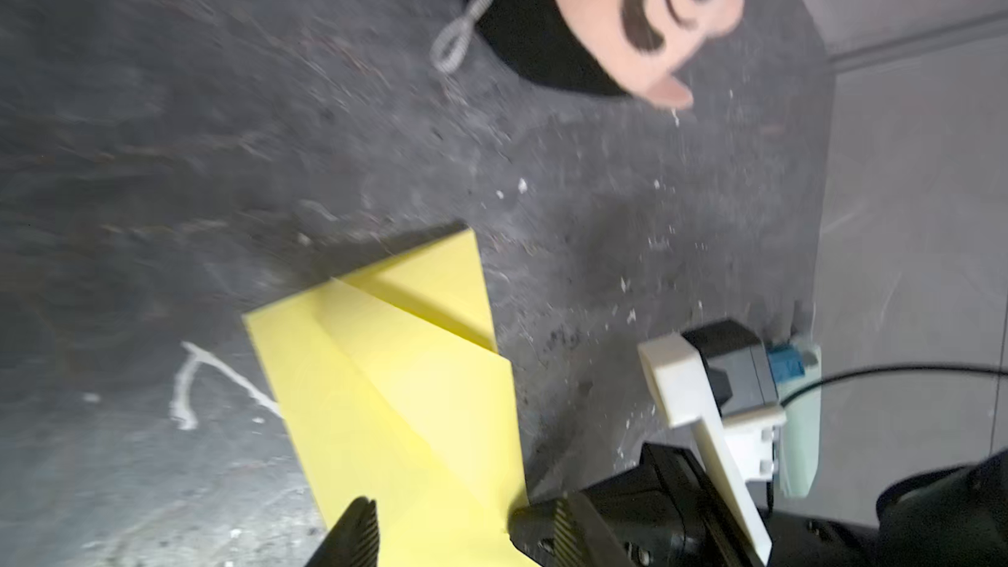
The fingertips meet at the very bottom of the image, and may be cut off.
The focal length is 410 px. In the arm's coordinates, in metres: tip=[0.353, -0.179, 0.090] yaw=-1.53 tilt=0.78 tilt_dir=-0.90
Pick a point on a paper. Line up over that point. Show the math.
Paper: pixel (388, 372)
Where the gripper would land: (332, 425)
Gap right in the image ~ 0.023 m
Gap up in the image ~ 0.015 m
Image right, in the arm's axes = (cos(yaw), sin(yaw)) = (cos(-1.53), sin(-1.53)) = (0.041, -0.999)
Image up, in the arm's axes = (-sin(yaw), cos(yaw)) = (0.999, 0.041)
Move = gap right * image right + gap up * image up = 0.023 * (0.041, -0.999) + 0.015 * (0.999, 0.041) = (0.016, -0.022) m
New position = tip + move = (0.353, -0.179) + (0.016, -0.022) = (0.369, -0.201) m
Length of the move = sqrt(0.016**2 + (-0.022)**2) = 0.027 m
Lined up before moving (within 0.02 m)? 0.027 >= 0.02, so no
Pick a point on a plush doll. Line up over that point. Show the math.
Plush doll: pixel (593, 13)
Where the gripper would land: (332, 425)
Gap right in the image ~ 0.067 m
Gap up in the image ~ 0.135 m
Image right, in the arm's axes = (cos(yaw), sin(yaw)) = (cos(-1.53), sin(-1.53)) = (0.041, -0.999)
Image up, in the arm's axes = (-sin(yaw), cos(yaw)) = (0.999, 0.041)
Move = gap right * image right + gap up * image up = 0.067 * (0.041, -0.999) + 0.135 * (0.999, 0.041) = (0.138, -0.061) m
New position = tip + move = (0.353, -0.179) + (0.138, -0.061) = (0.491, -0.240) m
Length of the move = sqrt(0.138**2 + (-0.061)**2) = 0.151 m
Lined up before moving (within 0.02 m)? 0.151 >= 0.02, so no
